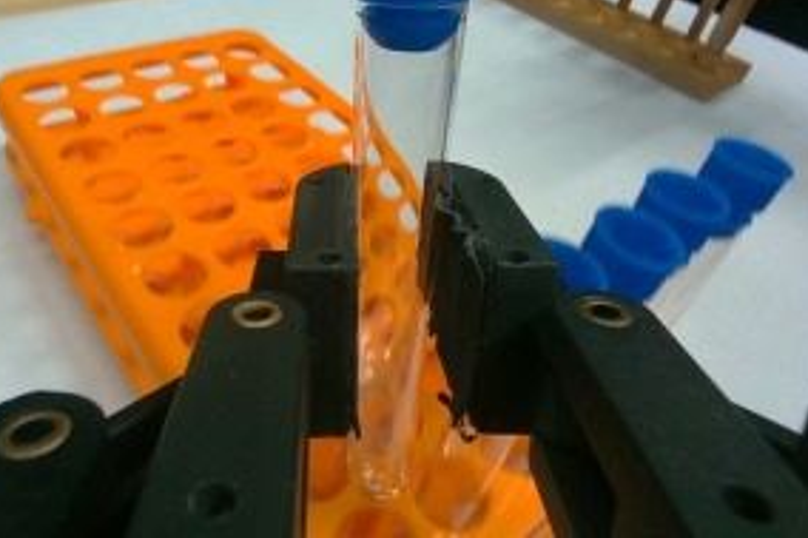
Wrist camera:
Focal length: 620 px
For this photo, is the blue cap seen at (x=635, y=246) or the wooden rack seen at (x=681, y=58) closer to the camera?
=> I'd say the blue cap.
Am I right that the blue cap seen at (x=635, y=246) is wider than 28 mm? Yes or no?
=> no
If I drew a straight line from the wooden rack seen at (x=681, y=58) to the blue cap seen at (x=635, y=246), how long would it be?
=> 15.7 in
